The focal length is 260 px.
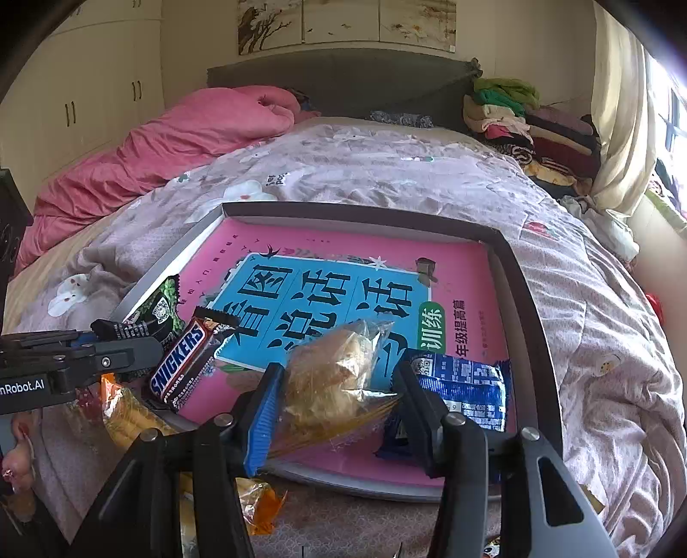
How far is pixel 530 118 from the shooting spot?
97.9 cm

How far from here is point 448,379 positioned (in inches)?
4.64

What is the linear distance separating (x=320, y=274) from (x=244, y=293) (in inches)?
2.53

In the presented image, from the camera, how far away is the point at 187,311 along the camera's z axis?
0.626 ft

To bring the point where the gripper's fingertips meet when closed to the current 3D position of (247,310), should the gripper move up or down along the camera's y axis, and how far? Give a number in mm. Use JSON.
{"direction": "up", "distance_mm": 28}

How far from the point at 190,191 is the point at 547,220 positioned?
0.644m

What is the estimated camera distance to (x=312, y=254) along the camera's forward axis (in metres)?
0.236

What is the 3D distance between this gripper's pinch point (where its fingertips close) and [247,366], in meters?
0.065

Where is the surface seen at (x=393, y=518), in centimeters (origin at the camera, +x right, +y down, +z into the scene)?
(2.5, 10.2, 8.9)

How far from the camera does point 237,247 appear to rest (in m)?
0.248

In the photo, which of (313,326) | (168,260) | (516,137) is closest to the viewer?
(313,326)

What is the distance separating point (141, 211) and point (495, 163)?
3.038ft

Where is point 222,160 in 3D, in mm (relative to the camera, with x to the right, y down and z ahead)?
(-306, -362, 564)

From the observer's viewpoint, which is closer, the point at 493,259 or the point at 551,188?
the point at 493,259

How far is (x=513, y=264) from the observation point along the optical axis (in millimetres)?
183

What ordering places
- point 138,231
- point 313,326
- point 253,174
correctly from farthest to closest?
point 253,174, point 138,231, point 313,326

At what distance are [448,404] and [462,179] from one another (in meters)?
0.514

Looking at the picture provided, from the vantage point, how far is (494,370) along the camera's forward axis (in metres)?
0.120

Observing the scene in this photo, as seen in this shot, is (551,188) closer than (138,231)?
No

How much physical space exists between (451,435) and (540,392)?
92 mm

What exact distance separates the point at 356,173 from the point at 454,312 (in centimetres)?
36.0

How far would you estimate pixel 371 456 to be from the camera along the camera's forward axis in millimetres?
115

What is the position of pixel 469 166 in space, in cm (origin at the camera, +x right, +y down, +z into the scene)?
(33.8, -34.9, 56.5)

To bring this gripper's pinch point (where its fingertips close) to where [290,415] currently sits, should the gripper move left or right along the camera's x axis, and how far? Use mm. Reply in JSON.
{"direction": "left", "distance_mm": 21}

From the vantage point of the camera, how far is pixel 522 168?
105.3 centimetres

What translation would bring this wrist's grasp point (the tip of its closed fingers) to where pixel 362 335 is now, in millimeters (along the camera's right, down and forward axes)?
(9, -21, -13)

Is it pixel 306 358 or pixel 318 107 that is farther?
pixel 318 107
